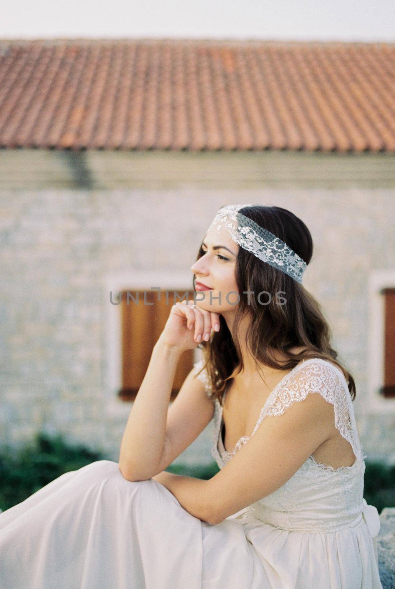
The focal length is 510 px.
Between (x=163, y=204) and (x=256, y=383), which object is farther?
(x=163, y=204)

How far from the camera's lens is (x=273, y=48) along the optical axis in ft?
24.7

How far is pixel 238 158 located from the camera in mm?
5623

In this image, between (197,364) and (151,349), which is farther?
(151,349)

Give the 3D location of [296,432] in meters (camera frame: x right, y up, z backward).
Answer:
(0.33, -0.47, -1.71)

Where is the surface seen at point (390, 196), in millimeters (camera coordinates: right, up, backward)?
(2237, 1130, -5899)

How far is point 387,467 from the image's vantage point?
591 cm

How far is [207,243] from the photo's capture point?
7.01ft

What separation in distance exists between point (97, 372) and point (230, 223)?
4139mm

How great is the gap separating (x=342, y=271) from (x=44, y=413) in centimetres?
380

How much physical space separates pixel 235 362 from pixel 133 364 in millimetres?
3693

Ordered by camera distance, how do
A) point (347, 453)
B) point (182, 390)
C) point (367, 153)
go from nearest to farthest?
point (347, 453), point (182, 390), point (367, 153)

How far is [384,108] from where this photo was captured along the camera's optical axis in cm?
616

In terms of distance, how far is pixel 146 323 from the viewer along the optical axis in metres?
5.85

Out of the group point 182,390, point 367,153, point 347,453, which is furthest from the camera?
point 367,153

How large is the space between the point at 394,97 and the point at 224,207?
5.27 meters

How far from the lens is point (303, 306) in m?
2.05

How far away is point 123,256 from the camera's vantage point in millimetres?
5805

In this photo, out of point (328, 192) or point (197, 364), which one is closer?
point (197, 364)

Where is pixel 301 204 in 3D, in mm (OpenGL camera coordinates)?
(1204, 1037, -5873)

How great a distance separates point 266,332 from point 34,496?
1.05m

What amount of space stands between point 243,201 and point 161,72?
2.39m

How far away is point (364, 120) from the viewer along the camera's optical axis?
589 cm
